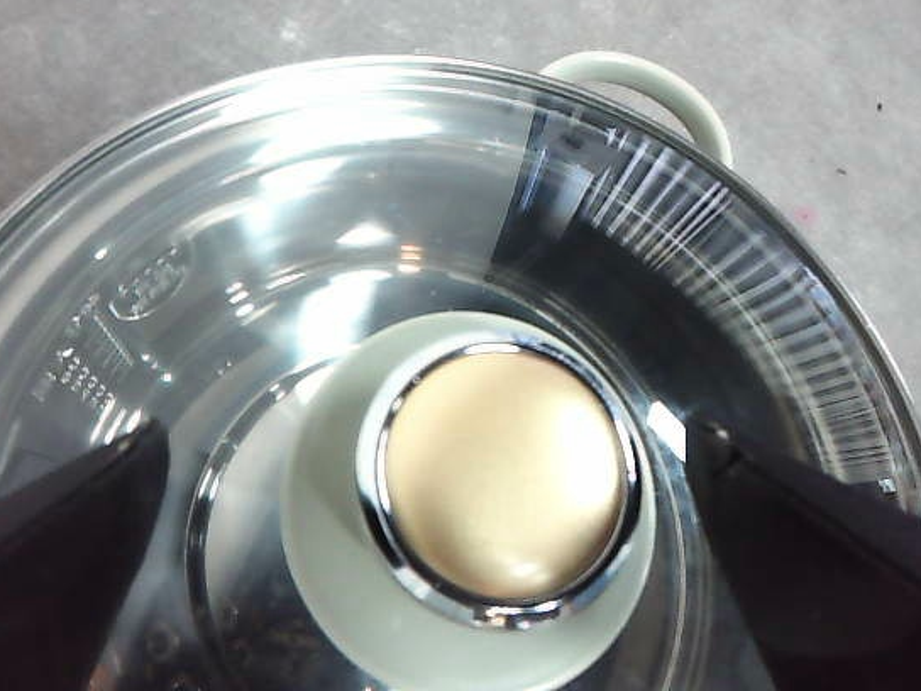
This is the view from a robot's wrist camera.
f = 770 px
Image-space vertical direction needed to move the knob onto the pot side handle: up or down?
Answer: Up
What depth direction, closer to the camera or farther from it, takes the pot side handle to the knob?
Answer: Closer
Is the knob right or left of the gripper's fingertips from this viewpoint?
Answer: Right
